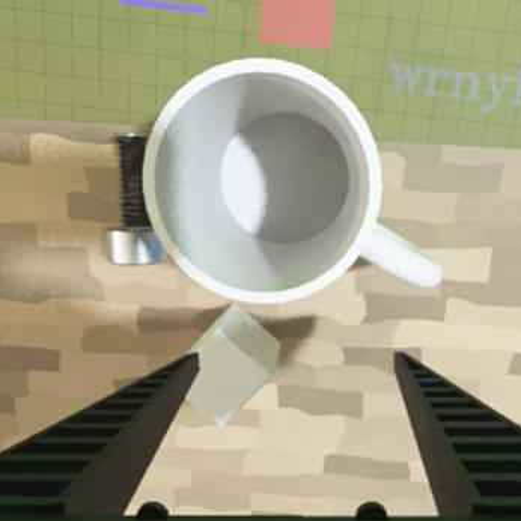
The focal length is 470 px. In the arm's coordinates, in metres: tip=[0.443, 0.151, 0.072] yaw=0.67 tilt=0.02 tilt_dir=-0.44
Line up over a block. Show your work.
Block: pixel (232, 365)
Spot straight below the gripper: (302, 301)
Gap right in the image ≈ -0.029 m
Gap up in the image ≈ -0.016 m
Image right, in the arm's axes = (cos(yaw), sin(yaw)) = (cos(0.67), sin(0.67)) = (0.784, 0.621)
Image up, in the arm's axes = (-sin(yaw), cos(yaw)) = (-0.621, 0.784)
Move = gap right × image right + gap up × image up = -0.029 × (0.784, 0.621) + (-0.016) × (-0.621, 0.784) = (-0.013, -0.031) m
New position = tip + move = (0.443, 0.151) + (-0.013, -0.031) = (0.430, 0.120) m
Distance to move = √((-0.013)² + (-0.031)²) = 0.034 m
Lined up before the move (within 0.02 m)? 0.034 ≥ 0.02, so no
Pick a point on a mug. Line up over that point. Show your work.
Mug: pixel (270, 185)
Spot straight below the gripper: (302, 301)
Gap right in the image ≈ -0.014 m
Gap up in the image ≈ 0.057 m
Image right, in the arm's axes = (cos(yaw), sin(yaw)) = (cos(0.67), sin(0.67)) = (0.784, 0.621)
Image up, in the arm's axes = (-sin(yaw), cos(yaw)) = (-0.621, 0.784)
Move = gap right × image right + gap up × image up = -0.014 × (0.784, 0.621) + 0.057 × (-0.621, 0.784) = (-0.046, 0.036) m
New position = tip + move = (0.443, 0.151) + (-0.046, 0.036) = (0.397, 0.187) m
Distance to move = √((-0.046)² + 0.036²) = 0.058 m
Lined up before the move (within 0.02 m)? 0.058 ≥ 0.02, so no
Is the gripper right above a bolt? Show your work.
Bolt: pixel (136, 222)
Spot straight below the gripper: (302, 301)
Gap right in the image ≈ -0.071 m
Gap up in the image ≈ 0.044 m
Image right, in the arm's axes = (cos(yaw), sin(yaw)) = (cos(0.67), sin(0.67)) = (0.784, 0.621)
Image up, in the arm's axes = (-sin(yaw), cos(yaw)) = (-0.621, 0.784)
Move = gap right × image right + gap up × image up = -0.071 × (0.784, 0.621) + 0.044 × (-0.621, 0.784) = (-0.083, -0.010) m
New position = tip + move = (0.443, 0.151) + (-0.083, -0.010) = (0.360, 0.141) m
Distance to move = √((-0.083)² + (-0.010)²) = 0.084 m
Lined up (within 0.02 m)? 0.084 ≥ 0.02, so no
